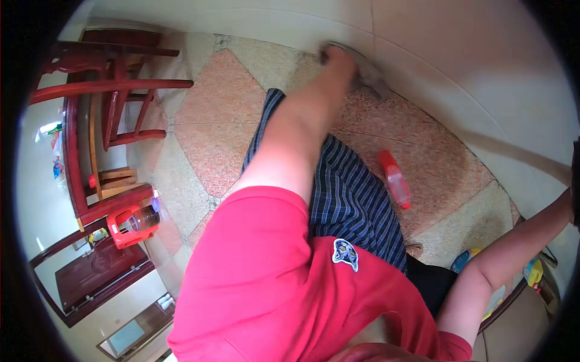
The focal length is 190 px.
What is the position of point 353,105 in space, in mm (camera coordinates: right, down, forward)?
(161, -241, 527)

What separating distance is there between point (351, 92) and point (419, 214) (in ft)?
1.501

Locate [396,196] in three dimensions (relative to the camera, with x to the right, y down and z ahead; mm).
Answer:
(167, 24, 299)

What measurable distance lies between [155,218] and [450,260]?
6.526ft

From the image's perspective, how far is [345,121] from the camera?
55.5 cm

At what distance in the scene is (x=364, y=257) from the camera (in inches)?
8.42

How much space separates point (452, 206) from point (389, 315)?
52.9cm

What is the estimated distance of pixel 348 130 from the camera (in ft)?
1.834

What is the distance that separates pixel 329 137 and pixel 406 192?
176 mm

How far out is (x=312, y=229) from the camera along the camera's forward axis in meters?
0.359

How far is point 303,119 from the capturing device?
0.229m

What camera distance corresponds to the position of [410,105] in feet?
1.517

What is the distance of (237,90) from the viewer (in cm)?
65.5

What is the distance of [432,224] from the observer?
0.526m

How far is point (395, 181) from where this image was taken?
29.3 cm

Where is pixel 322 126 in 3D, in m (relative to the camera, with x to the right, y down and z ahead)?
(0.029, -0.081, 0.257)
